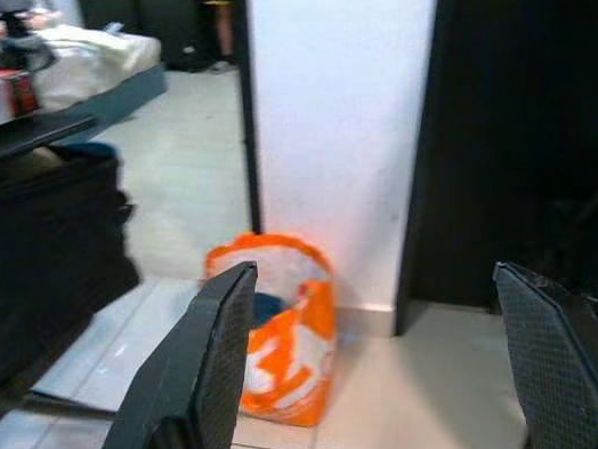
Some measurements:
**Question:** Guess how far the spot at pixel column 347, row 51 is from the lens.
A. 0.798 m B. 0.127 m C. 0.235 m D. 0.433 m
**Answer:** A

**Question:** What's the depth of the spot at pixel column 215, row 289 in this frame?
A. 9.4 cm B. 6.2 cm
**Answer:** A

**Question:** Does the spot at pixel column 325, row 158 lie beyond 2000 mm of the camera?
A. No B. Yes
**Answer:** A

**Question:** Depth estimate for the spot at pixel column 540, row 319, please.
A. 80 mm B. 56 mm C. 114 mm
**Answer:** A

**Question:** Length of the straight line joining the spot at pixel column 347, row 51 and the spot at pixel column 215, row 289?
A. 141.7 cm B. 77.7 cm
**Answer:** B

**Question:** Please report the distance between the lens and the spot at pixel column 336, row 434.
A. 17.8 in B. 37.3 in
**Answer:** B

